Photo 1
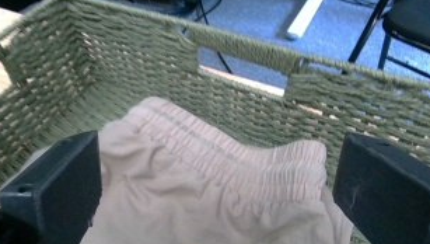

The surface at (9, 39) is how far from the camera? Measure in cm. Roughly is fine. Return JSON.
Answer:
{"estimate_cm": 26}
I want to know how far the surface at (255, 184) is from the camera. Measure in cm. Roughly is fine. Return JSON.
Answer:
{"estimate_cm": 24}
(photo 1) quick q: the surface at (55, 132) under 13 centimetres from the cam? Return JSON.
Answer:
{"estimate": false}
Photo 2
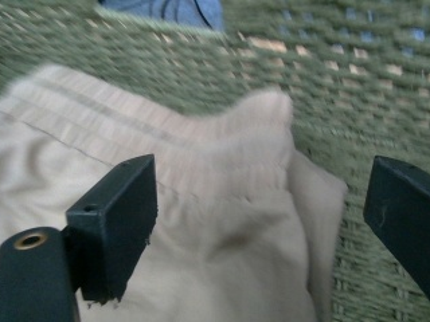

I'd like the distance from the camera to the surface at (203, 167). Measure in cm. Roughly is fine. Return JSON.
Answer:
{"estimate_cm": 15}
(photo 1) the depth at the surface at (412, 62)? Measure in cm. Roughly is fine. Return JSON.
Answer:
{"estimate_cm": 132}
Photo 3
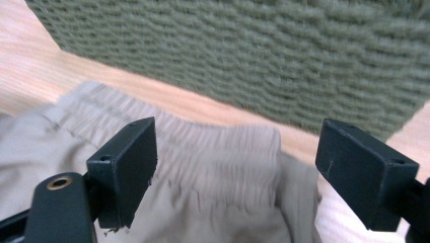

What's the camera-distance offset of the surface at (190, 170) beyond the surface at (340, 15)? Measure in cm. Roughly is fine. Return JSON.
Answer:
{"estimate_cm": 5}
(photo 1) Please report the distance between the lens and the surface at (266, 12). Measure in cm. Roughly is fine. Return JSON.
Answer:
{"estimate_cm": 165}
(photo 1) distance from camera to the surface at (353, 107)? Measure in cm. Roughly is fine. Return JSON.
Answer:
{"estimate_cm": 23}
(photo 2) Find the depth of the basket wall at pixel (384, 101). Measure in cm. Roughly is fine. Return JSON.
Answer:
{"estimate_cm": 15}
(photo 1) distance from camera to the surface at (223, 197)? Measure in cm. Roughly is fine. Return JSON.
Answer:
{"estimate_cm": 23}
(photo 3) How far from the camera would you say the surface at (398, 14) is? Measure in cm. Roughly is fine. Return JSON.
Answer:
{"estimate_cm": 10}
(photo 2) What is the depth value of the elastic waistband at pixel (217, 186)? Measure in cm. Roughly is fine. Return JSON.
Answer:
{"estimate_cm": 13}
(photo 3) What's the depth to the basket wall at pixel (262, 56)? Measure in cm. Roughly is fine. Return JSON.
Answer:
{"estimate_cm": 16}
